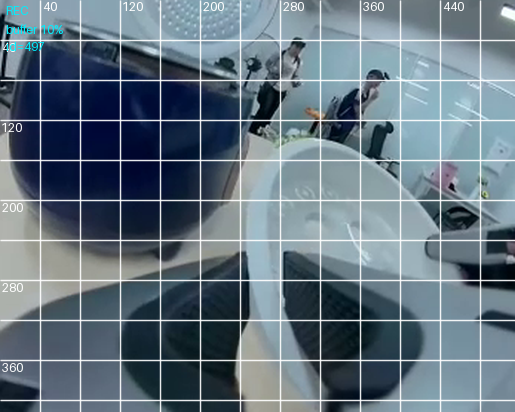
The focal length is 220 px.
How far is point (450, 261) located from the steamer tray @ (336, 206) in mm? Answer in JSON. {"result_mm": 118}
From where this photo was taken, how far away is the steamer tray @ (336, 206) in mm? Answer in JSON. {"result_mm": 169}
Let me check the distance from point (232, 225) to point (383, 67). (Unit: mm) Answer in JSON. {"result_mm": 4008}
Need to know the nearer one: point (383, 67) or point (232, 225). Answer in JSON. {"result": "point (232, 225)"}
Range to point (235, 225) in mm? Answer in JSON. {"result_mm": 385}
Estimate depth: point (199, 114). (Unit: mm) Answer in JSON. {"result_mm": 164}
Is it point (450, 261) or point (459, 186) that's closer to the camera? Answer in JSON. {"result": "point (450, 261)"}
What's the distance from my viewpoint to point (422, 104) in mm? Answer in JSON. {"result_mm": 2720}
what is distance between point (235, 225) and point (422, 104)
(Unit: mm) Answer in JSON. {"result_mm": 3811}
